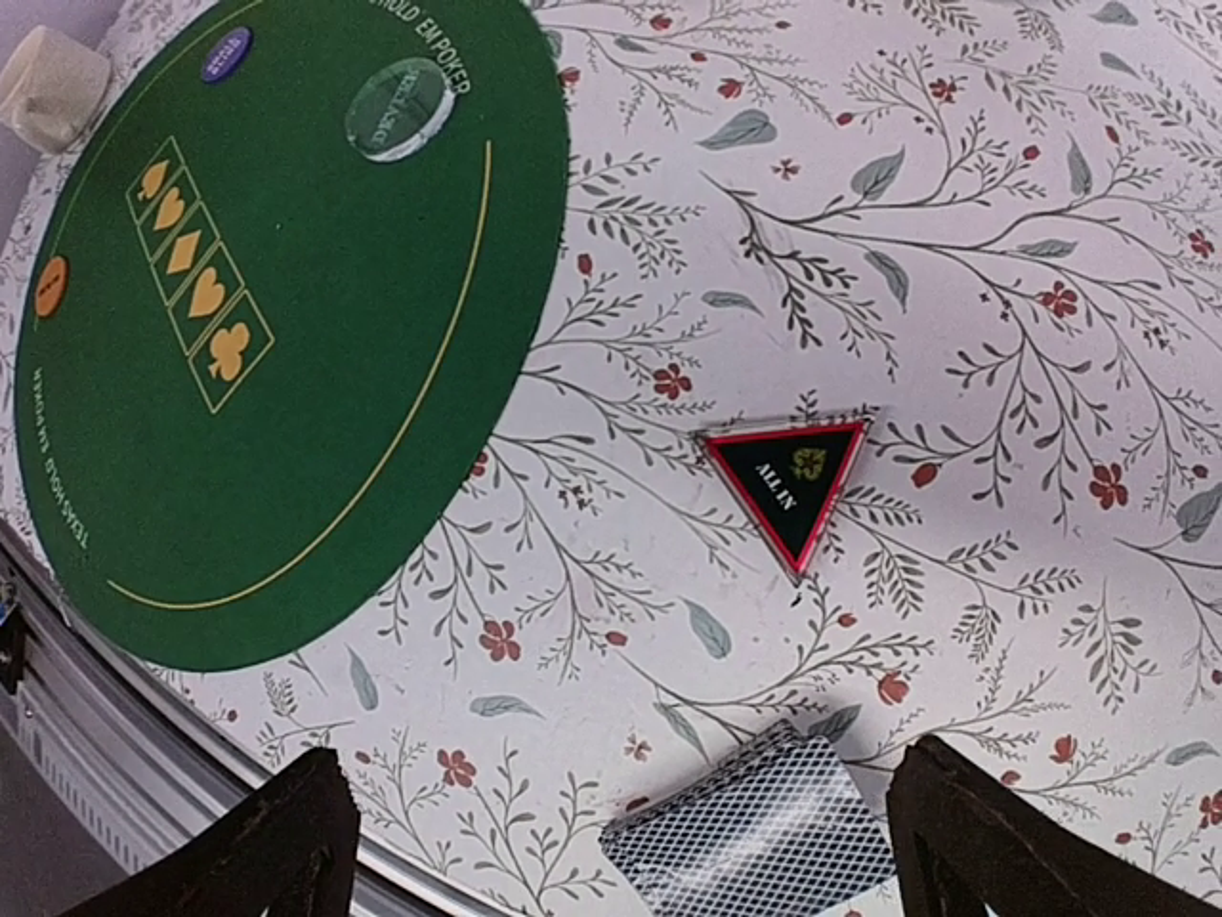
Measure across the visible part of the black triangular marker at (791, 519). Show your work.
Physical size ≈ 5.4 cm
Edges: (784, 430), (797, 578)
Size in pixels = √((797 − 784)² + (578 − 430)²) = 149 px
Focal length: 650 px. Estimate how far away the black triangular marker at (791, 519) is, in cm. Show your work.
Distance from the camera = focal length × physical size / size in pixels = 650 × 5.4 / 149 = 23.6 cm
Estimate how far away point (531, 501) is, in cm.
25.5
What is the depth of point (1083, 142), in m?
0.215
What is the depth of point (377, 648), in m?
0.265
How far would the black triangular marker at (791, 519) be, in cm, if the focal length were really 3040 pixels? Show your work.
Distance from the camera = focal length × physical size / size in pixels = 3040 × 5.4 / 149 = 110.2 cm
